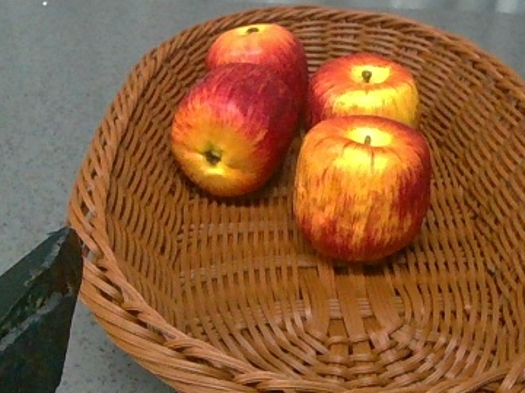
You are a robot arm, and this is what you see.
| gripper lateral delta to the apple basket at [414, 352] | 0.05 m to the right. |
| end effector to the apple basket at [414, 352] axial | 0.08 m. |
